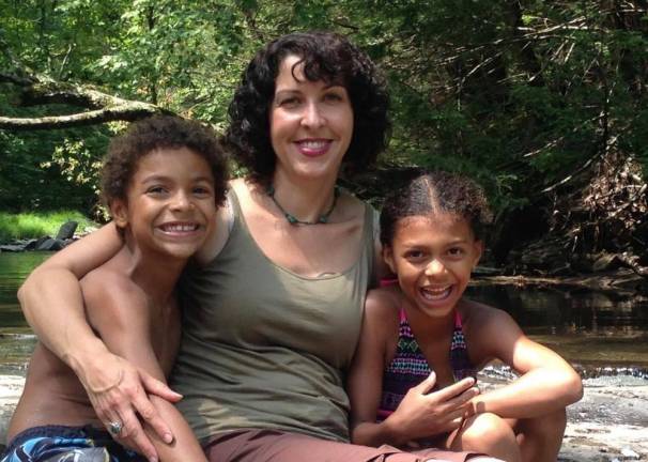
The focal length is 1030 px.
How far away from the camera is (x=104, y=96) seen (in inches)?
420

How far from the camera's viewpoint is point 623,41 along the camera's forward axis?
8.50 m

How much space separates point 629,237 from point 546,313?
3.14m

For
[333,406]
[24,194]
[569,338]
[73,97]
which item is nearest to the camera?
[333,406]

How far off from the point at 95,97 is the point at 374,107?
8196 mm

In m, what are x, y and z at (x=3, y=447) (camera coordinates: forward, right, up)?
(3.75, -1.16, -0.79)

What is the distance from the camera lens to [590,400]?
213 inches

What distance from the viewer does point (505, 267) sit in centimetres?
1362

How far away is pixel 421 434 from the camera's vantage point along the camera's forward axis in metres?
2.42

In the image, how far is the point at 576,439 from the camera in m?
4.34

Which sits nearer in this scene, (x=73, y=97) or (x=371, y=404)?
(x=371, y=404)

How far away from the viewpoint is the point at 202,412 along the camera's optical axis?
2.41 meters

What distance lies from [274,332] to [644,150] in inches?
272

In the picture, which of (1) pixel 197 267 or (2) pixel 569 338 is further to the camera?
(2) pixel 569 338

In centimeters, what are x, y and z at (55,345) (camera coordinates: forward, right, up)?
(229, -60, -25)

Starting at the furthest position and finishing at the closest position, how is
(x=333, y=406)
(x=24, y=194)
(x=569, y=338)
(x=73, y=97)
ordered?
(x=24, y=194) > (x=73, y=97) > (x=569, y=338) > (x=333, y=406)

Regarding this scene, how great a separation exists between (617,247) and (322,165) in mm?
10709

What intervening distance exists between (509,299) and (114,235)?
29.3 ft

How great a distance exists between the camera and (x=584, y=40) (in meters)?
8.98

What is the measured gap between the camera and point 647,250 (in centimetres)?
1248

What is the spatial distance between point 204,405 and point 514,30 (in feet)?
27.9

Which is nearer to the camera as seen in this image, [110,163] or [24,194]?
[110,163]

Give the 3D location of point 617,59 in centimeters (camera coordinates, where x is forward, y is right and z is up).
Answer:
(912, 259, 152)
